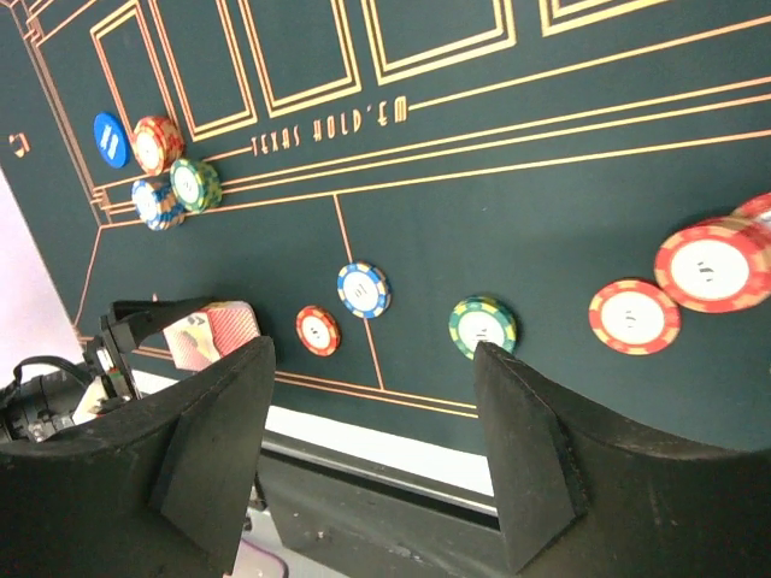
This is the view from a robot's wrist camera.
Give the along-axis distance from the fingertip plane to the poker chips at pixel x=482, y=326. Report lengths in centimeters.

Approximately 8 centimeters.

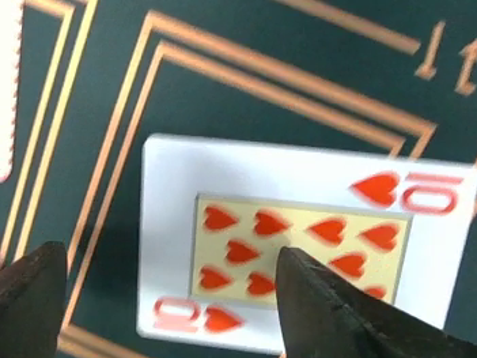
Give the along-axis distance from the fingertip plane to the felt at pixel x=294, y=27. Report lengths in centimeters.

Approximately 3 centimeters.

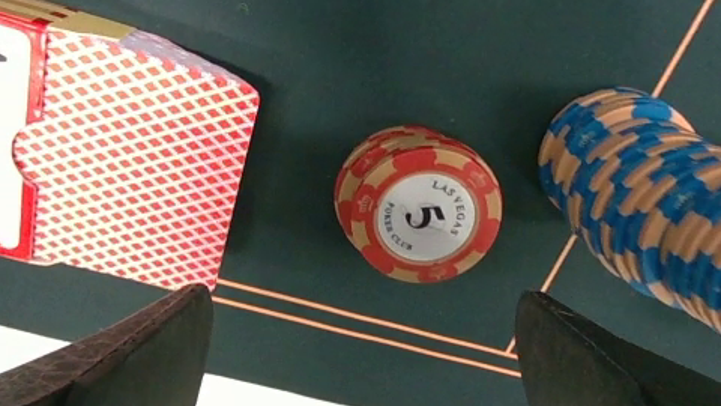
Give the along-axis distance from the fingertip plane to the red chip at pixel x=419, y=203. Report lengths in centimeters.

Approximately 2 centimeters.

